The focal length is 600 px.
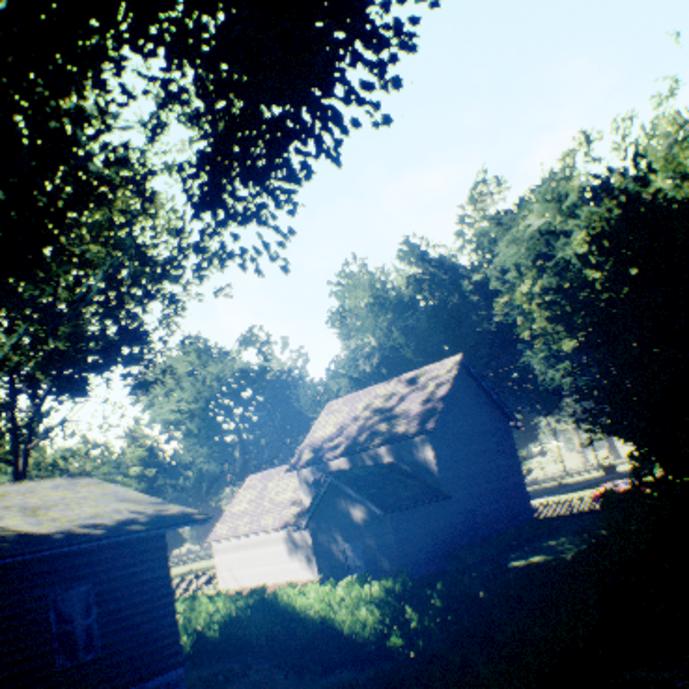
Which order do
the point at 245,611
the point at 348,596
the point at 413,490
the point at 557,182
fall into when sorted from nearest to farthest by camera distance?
the point at 348,596 < the point at 245,611 < the point at 413,490 < the point at 557,182

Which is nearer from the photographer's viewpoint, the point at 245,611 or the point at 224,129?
the point at 224,129

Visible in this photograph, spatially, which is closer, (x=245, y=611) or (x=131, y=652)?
(x=131, y=652)

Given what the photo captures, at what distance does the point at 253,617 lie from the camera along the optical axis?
18956 mm

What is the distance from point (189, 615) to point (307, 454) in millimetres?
17811

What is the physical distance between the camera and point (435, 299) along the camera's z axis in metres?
79.7

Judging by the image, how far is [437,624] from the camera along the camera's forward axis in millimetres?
14742

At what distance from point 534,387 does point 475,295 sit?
1335cm

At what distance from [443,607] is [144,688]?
7369mm

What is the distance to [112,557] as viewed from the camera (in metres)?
13.9

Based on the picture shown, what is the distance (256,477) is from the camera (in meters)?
47.4

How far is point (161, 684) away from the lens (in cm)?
1380

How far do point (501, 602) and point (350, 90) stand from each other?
9.35 metres

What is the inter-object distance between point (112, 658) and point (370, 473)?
18.8 metres

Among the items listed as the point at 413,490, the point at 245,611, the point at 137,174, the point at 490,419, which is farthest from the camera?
the point at 490,419

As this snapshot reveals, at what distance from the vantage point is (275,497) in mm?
42335

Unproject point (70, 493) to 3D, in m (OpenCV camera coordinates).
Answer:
(-7.75, 4.23, 16.42)

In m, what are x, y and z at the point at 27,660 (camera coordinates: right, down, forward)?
(-6.55, 6.52, 11.80)

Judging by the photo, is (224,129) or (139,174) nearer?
(224,129)

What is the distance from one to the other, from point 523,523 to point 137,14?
34.5 meters

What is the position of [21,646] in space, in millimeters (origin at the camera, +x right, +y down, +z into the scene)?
(-6665, 6250, 11806)

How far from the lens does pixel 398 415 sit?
3513 cm

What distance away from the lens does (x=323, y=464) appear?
1443 inches
